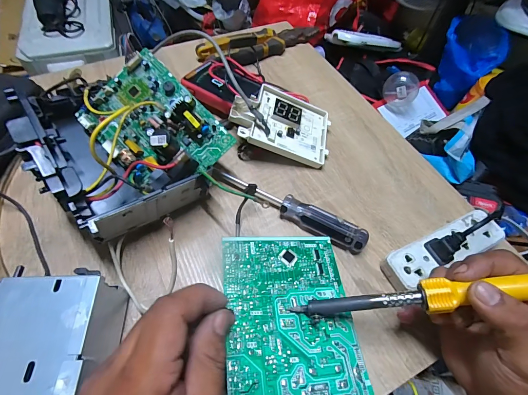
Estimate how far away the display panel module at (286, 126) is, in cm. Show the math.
Opposite edges: (229, 114), (329, 152)
Real size across the view ≈ 14.4 cm
Apparent size = √((329 - 229)² + (152 - 114)²) = 107 px
Focal length ≈ 290 px
Depth = focal length × real size / apparent size = 290 × 14.4 / 107 = 39.0 cm
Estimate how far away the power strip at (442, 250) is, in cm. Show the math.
Opposite edges: (387, 278), (495, 221)
Real size across the view ≈ 13.6 cm
Apparent size = √((495 - 387)² + (278 - 221)²) = 122 px
Depth = focal length × real size / apparent size = 290 × 13.6 / 122 = 32.3 cm
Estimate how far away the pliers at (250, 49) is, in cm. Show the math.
Opposite edges: (197, 56), (320, 31)
Real size across the view ≈ 22.5 cm
Apparent size = √((320 - 197)² + (56 - 31)²) = 126 px
Depth = focal length × real size / apparent size = 290 × 22.5 / 126 = 51.8 cm
